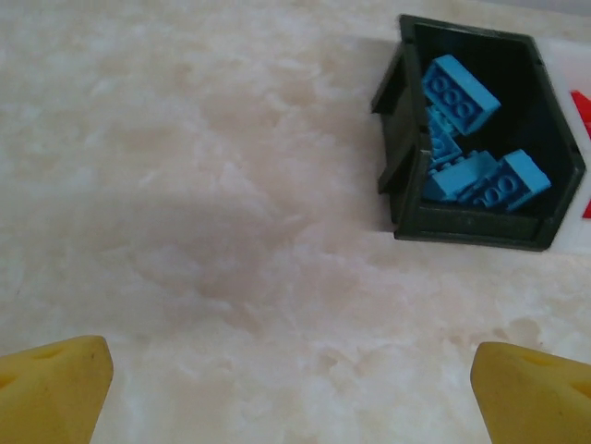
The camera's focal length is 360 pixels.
From the lens, the black bin located at (402, 148) is about 0.262 m away.
Measured from the camera, the point at (565, 161) is 0.252 m away.
From the lens, the point at (396, 163) is about 0.268 m away.
The point at (385, 88) lies at roughly 0.312 m from the camera.
